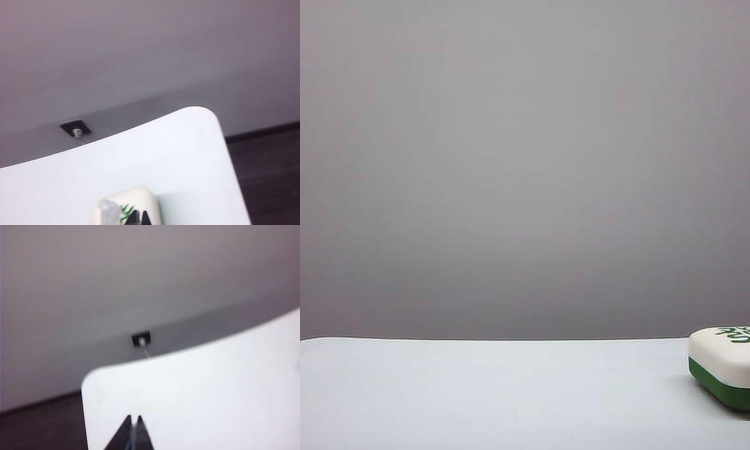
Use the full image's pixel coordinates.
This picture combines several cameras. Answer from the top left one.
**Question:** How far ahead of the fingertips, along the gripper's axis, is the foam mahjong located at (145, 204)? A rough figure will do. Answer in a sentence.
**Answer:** In the pointing direction, the distance still to close between the jaws and the foam mahjong located at (145, 204) is 0.14 meters.

